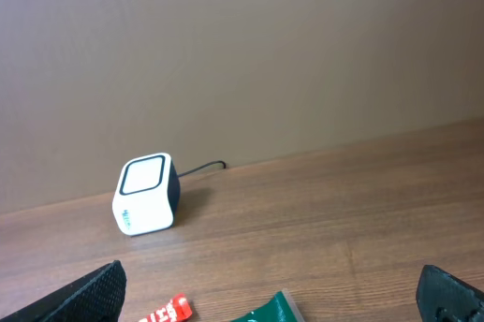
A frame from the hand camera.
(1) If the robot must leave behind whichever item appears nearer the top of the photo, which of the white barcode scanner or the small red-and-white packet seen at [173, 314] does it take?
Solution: the small red-and-white packet
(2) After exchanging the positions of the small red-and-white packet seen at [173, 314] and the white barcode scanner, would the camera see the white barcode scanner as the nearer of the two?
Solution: yes
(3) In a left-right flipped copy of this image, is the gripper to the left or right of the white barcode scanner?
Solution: left
